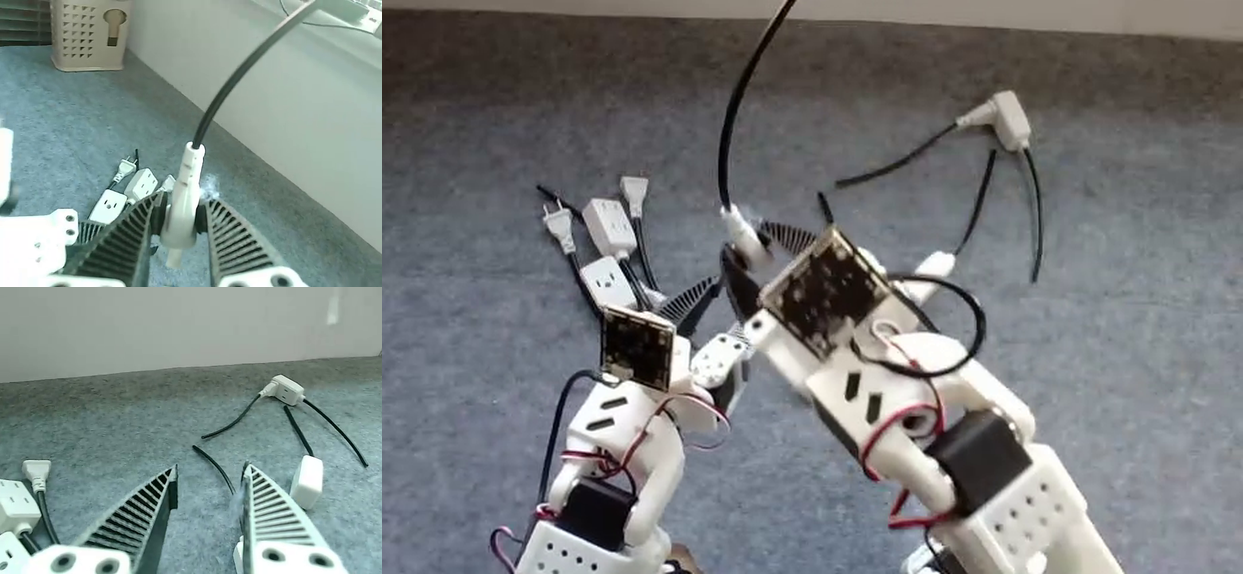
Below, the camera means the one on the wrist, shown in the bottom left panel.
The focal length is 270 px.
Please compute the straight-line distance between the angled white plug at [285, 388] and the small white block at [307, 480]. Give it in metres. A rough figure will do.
about 0.20 metres
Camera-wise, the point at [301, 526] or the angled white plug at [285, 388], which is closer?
the point at [301, 526]
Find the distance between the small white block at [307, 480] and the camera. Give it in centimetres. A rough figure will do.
about 24 centimetres
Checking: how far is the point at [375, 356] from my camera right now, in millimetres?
about 627 millimetres
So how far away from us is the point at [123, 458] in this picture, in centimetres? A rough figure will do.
about 28 centimetres
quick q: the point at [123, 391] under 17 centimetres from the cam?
no
